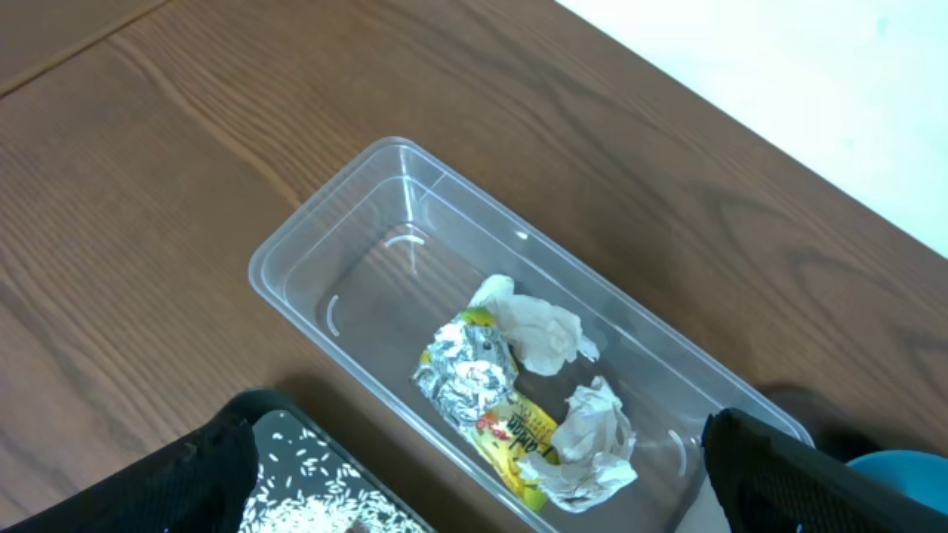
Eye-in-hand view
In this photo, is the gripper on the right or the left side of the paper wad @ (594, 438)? left
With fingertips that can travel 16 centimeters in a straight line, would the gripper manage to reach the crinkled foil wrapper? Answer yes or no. no
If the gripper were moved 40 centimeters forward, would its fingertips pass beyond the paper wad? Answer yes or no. yes
